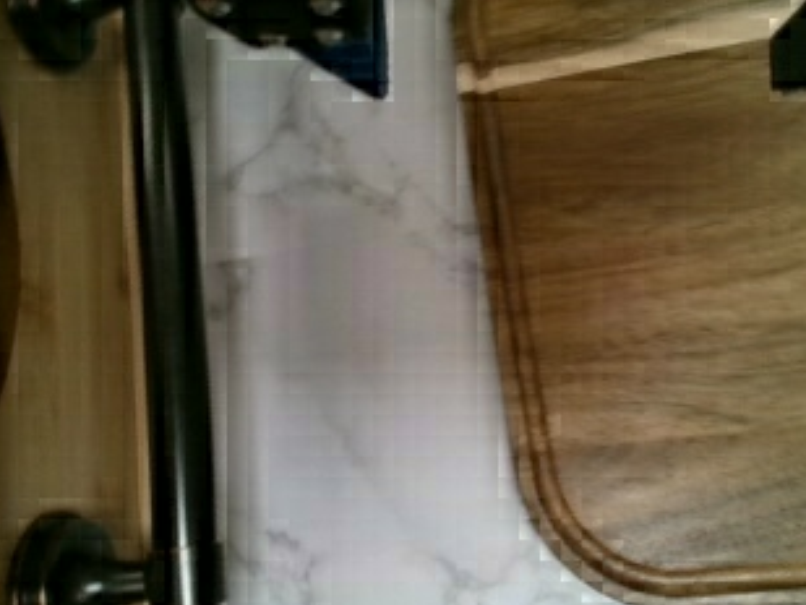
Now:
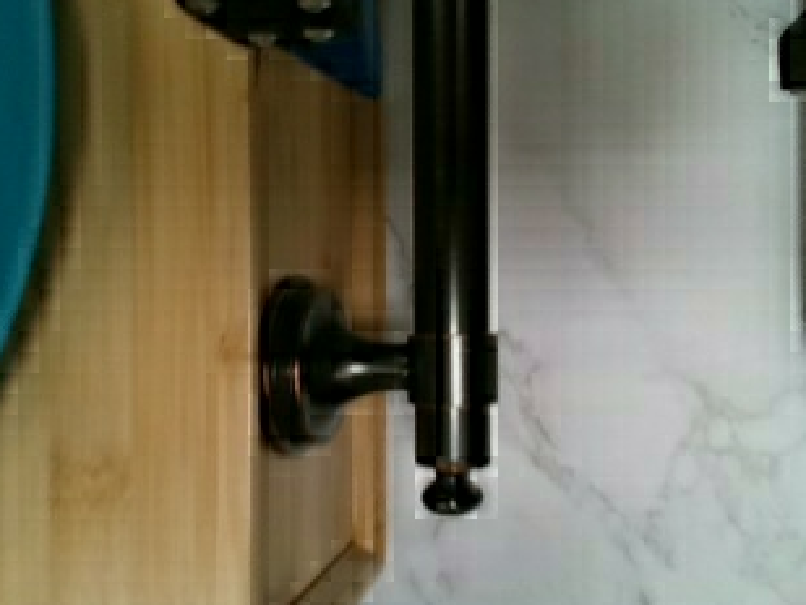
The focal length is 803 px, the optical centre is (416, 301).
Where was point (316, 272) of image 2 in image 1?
[87, 502]
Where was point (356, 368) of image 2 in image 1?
[93, 588]
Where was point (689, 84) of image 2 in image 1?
[408, 313]
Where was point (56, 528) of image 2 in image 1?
out of view
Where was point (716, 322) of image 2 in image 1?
[451, 505]
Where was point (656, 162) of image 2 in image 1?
[389, 377]
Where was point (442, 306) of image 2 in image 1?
[170, 524]
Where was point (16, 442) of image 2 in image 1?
out of view
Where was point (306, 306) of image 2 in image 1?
[56, 537]
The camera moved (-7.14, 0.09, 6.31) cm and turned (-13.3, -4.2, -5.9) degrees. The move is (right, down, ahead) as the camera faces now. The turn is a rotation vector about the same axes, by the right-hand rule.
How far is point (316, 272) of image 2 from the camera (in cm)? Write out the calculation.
Match in image 1: (87, 502)
Lens distortion: small
With the camera's turn undone = (87, 502) rotated by (13.3, 4.2, 5.9) degrees = (153, 279)
Shift in x = 153 - 316 = -163 px
Pixels from centre = 153 - 416 = -263 px
Depth = (focal length * move right - pixels from centre * move ahead) / shift = (803 * (-7.14) - (-263) * 6.31) / (-163) = (-5733.42 - (-1659.53)) / (-163) = -4073.89 / (-163) = 25.0 cm
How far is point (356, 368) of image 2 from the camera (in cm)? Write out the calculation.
Match in image 1: (93, 588)
Lens distortion: small
With the camera's turn undone = (93, 588) rotated by (13.3, 4.2, 5.9) degrees = (157, 358)
Shift in x = 157 - 356 = -199 px
Pixels from centre = 157 - 416 = -259 px
Depth = (focal length * move right - pixels from centre * move ahead) / shift = (803 * (-7.14) - (-259) * 6.31) / (-199) = (-5733.42 - (-1634.29)) / (-199) = -4099.13 / (-199) = 20.6 cm
